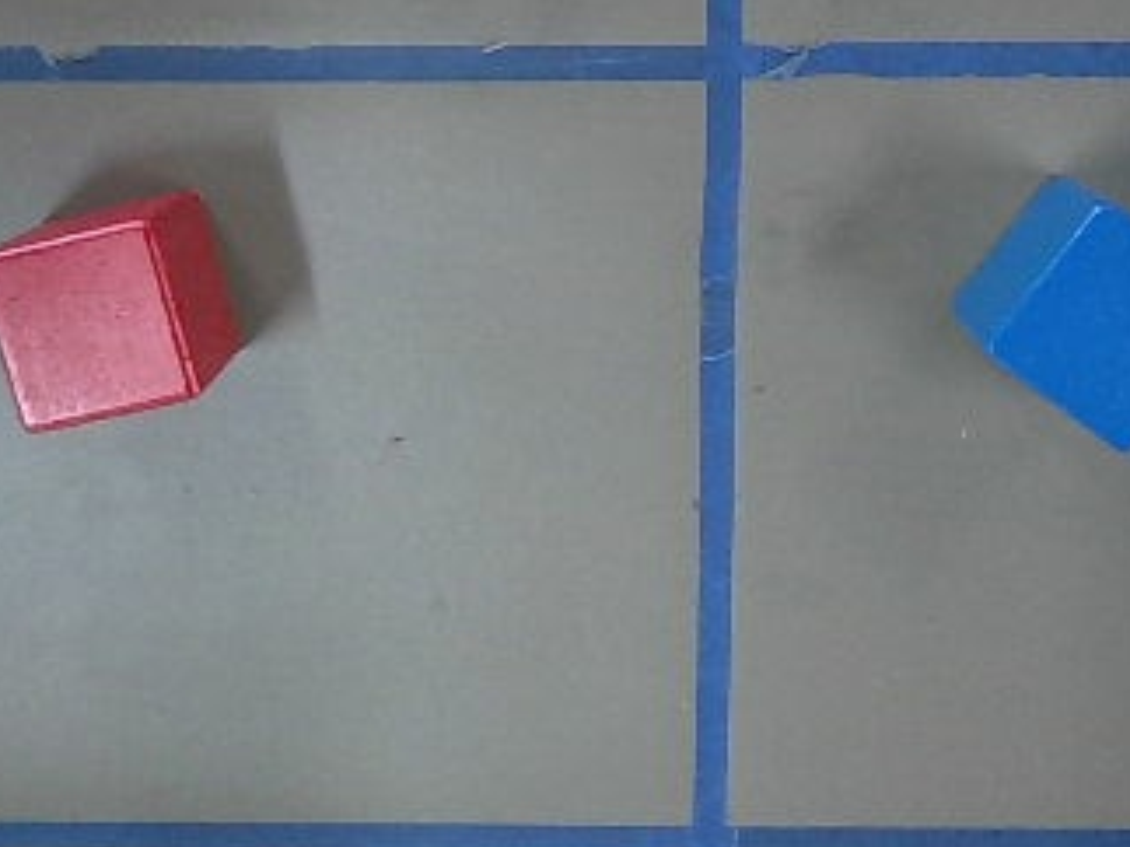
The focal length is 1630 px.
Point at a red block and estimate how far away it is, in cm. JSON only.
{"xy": [106, 306], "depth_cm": 41.9}
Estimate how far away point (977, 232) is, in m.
0.46
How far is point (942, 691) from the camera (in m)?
0.49
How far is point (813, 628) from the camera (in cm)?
48.8
